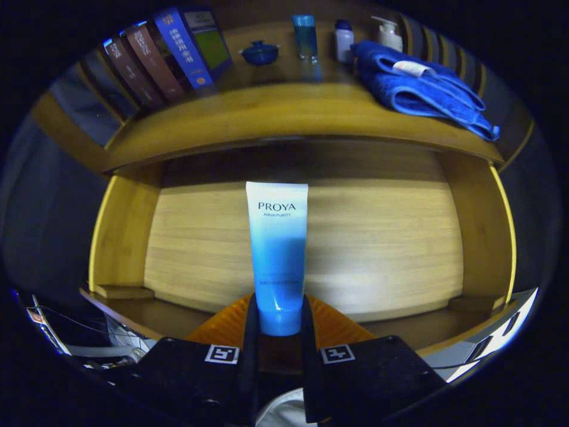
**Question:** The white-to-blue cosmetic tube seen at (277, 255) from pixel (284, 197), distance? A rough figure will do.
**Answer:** 4 cm.

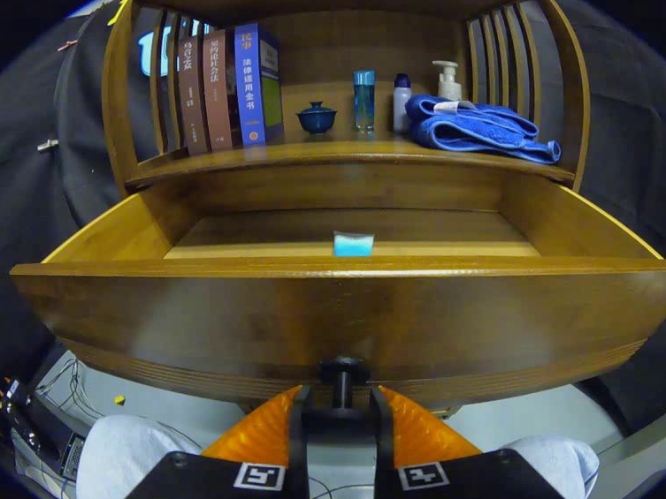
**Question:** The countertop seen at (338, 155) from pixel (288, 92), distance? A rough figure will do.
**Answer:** 39 cm.

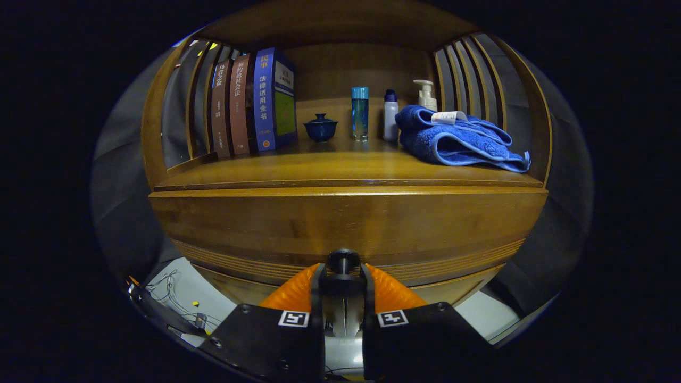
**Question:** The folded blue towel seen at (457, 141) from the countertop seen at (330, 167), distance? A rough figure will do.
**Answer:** 14 cm.

